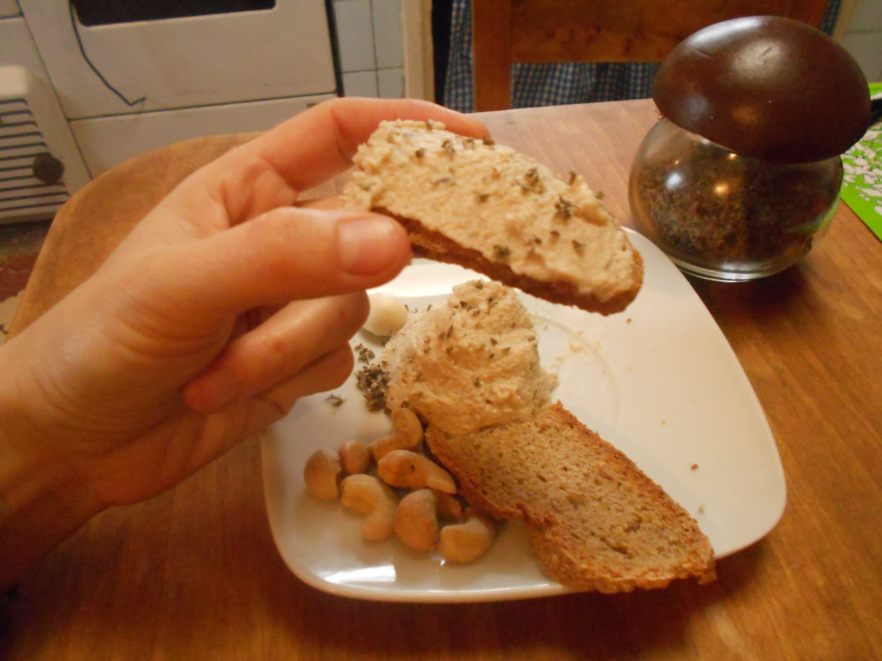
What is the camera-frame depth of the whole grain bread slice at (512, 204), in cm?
21.6
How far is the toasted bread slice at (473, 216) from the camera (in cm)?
21.6
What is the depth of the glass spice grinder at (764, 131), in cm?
33.4
